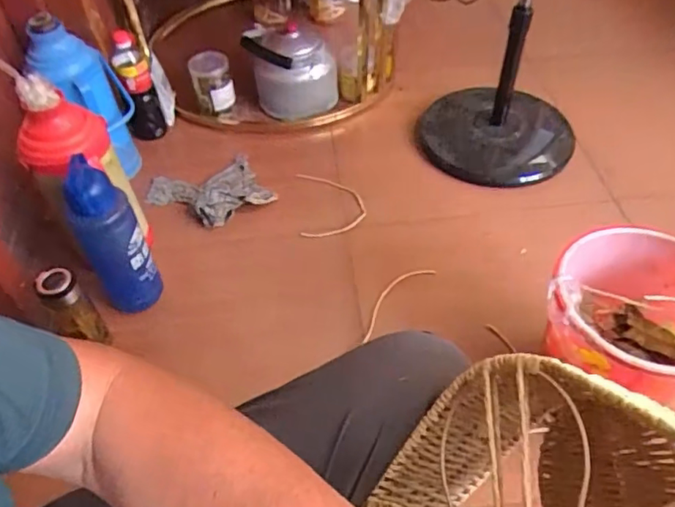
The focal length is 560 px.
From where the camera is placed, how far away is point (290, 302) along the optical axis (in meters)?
1.056

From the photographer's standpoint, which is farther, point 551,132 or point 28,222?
point 551,132

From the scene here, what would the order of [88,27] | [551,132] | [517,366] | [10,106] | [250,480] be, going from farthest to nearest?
[551,132] > [88,27] > [10,106] > [517,366] > [250,480]

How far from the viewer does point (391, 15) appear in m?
1.210

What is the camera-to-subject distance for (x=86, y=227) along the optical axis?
88.1 cm

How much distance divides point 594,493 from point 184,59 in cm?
117.9

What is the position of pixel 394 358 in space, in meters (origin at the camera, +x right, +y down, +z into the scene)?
(0.045, 0.084, 0.450)

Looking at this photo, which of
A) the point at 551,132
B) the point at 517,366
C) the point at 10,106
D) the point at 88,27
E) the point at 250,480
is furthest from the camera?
the point at 551,132

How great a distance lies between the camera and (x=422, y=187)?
1.286m

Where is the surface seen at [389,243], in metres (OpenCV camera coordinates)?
(0.105, -0.020, 1.146)

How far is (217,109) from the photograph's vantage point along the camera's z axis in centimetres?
133.7

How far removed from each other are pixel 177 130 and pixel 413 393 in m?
1.090

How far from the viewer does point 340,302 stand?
1032 mm

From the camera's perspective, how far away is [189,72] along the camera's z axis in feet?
4.175

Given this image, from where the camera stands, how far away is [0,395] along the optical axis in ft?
0.932

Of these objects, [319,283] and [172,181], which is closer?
[319,283]

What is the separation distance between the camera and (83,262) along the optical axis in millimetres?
1072

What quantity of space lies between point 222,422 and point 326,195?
3.035 feet

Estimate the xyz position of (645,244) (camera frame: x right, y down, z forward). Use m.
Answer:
(0.451, -0.013, 0.825)

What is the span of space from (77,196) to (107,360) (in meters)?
0.546

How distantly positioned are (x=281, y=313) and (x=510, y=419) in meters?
0.631

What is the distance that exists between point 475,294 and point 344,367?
0.661 metres

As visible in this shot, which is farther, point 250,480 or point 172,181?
point 172,181
